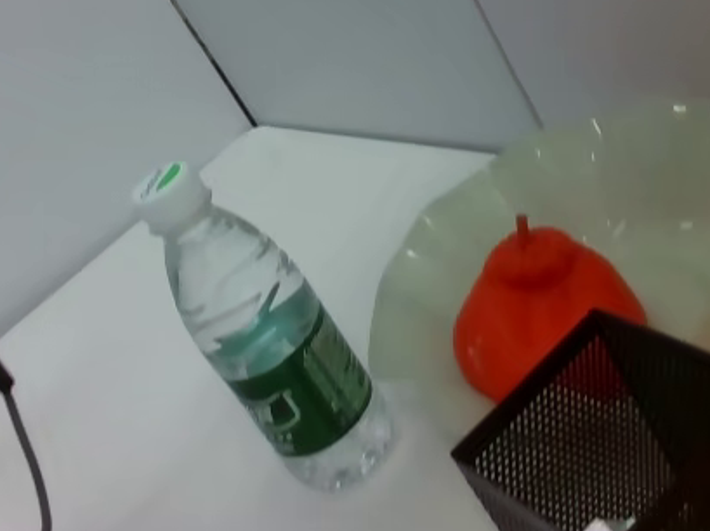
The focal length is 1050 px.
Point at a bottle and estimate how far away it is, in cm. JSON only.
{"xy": [273, 358], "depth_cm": 48.1}
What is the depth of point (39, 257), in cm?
92.3
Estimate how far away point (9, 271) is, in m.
0.91
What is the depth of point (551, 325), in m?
0.46
